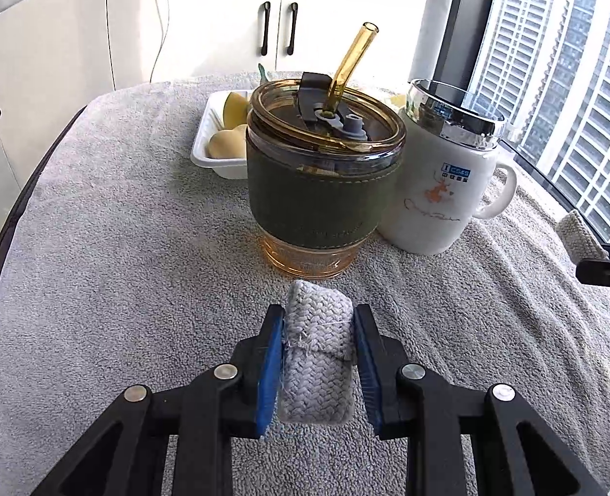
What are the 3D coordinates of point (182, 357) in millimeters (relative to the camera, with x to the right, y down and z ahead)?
(-72, 64, 159)

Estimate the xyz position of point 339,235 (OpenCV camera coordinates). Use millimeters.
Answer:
(19, -7, 165)

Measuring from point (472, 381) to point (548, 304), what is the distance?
0.12 metres

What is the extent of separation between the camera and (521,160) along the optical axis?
41.5 cm

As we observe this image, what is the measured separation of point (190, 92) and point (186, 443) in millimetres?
516

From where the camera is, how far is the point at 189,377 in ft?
0.50

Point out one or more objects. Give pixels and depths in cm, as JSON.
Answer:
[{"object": "grey terry towel", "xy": [124, 243], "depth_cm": 21.1}, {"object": "chrome lid", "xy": [452, 118], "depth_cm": 15.7}]

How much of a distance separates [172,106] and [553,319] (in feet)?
1.76

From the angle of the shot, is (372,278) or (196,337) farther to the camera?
(372,278)

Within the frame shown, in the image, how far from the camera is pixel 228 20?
49.0 centimetres

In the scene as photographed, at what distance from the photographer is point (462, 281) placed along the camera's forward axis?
0.21 metres

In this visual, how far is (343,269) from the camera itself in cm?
20.9

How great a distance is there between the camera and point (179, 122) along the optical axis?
35.6 centimetres

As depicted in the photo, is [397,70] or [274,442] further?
[397,70]

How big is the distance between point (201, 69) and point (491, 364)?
2.333 feet

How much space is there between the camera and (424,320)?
19.0 cm

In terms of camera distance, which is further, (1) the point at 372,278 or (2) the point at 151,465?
(1) the point at 372,278

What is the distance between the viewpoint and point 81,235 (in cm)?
21.0
